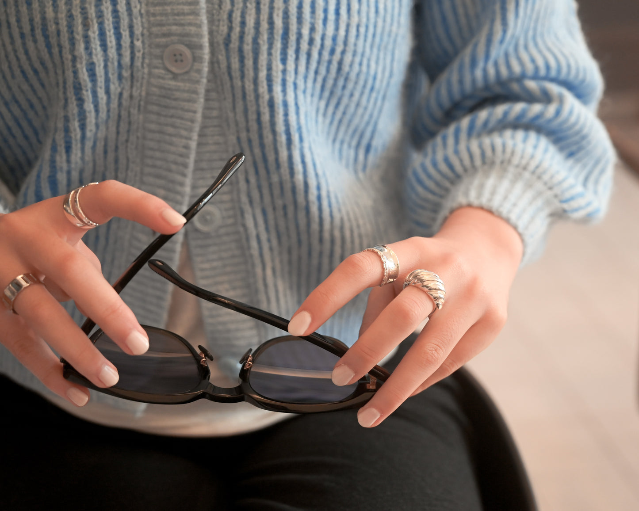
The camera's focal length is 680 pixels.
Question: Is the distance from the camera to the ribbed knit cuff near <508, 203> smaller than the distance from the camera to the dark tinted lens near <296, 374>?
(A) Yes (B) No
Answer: (B) No

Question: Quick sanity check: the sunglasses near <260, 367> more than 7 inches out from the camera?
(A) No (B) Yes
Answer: (B) Yes

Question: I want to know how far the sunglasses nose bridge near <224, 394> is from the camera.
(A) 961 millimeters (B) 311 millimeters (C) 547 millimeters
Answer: (B) 311 millimeters

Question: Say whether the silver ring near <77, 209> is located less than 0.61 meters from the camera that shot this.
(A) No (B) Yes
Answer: (B) Yes

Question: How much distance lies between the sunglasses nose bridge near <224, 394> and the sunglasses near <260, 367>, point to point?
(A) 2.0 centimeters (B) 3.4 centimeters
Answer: (A) 2.0 centimeters

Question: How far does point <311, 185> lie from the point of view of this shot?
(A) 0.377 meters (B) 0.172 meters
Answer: (A) 0.377 meters

